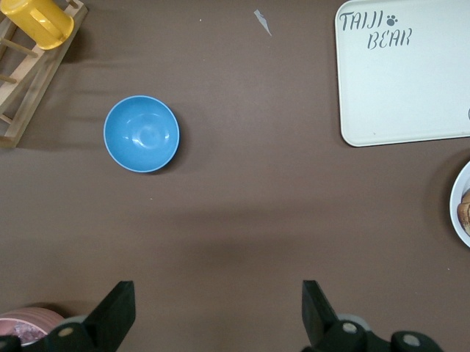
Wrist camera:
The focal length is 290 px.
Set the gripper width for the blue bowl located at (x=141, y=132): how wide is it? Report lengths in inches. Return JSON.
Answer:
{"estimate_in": 5.2}
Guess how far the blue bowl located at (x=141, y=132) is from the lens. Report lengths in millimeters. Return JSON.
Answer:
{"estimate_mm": 537}
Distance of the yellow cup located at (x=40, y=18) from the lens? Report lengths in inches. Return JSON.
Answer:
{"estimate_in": 16.9}
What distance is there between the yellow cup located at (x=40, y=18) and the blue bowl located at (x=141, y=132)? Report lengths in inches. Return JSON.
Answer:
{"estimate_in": 8.8}
